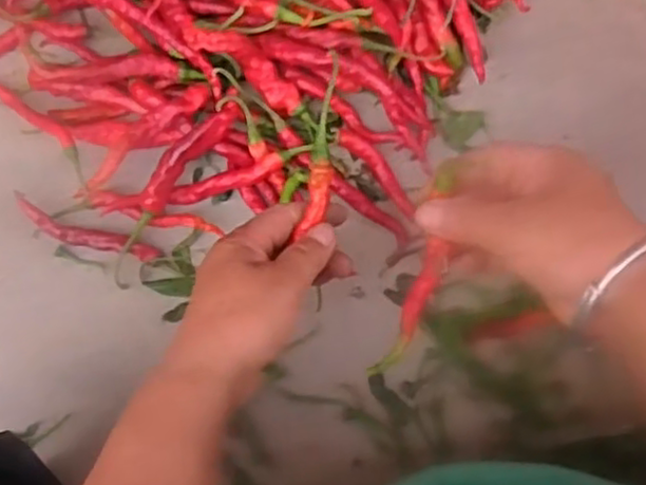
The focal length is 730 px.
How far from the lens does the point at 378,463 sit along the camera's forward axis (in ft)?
1.663

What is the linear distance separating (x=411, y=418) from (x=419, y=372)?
0.034 meters

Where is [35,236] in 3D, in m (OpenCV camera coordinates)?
(-0.209, -0.003, 0.521)

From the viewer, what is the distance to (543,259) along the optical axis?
1.168 feet

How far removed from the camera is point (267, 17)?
507 millimetres

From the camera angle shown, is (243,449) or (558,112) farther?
(558,112)

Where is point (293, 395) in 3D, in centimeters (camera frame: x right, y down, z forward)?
(-2.1, 10.8, 49.7)

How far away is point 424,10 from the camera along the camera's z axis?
53.3 centimetres

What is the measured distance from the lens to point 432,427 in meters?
0.515

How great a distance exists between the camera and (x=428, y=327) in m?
0.521

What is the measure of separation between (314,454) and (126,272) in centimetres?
18.6

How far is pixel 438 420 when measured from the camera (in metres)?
0.517

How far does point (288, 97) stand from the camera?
0.527m

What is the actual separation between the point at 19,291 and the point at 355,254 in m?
0.246

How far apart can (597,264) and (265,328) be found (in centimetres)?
15.3

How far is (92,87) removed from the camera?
527 millimetres

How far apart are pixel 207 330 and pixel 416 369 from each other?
8.80 inches

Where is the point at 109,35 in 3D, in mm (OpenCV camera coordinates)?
(-157, -145, 549)

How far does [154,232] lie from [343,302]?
0.144m
